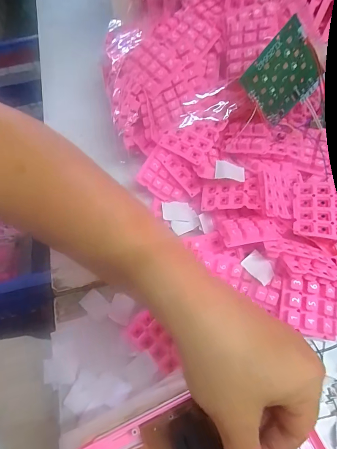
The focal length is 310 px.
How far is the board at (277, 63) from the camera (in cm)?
29.5
